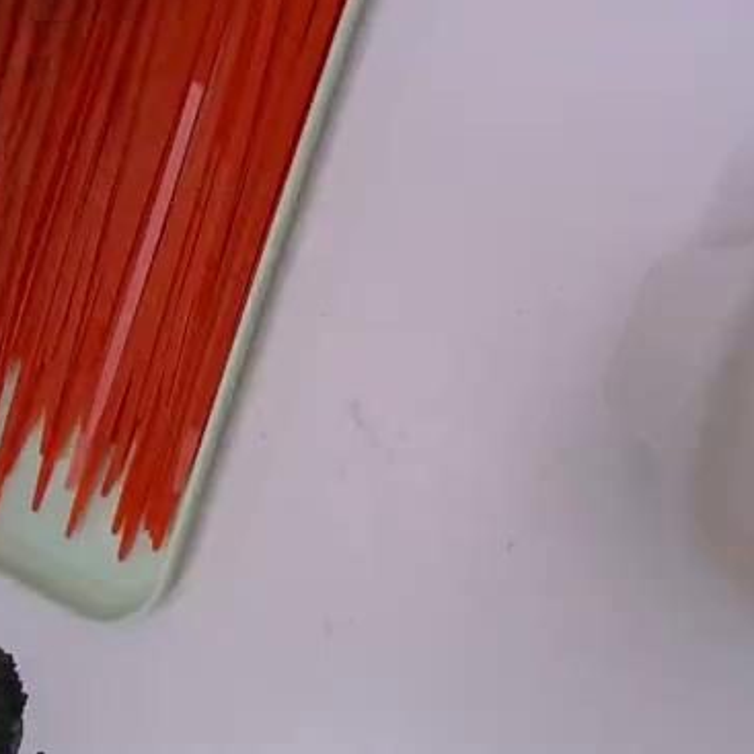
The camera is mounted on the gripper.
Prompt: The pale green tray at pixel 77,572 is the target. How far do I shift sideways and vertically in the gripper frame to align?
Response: left: 14.1 centimeters, down: 14.8 centimeters

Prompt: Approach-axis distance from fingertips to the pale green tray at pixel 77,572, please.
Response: 20.6 centimeters

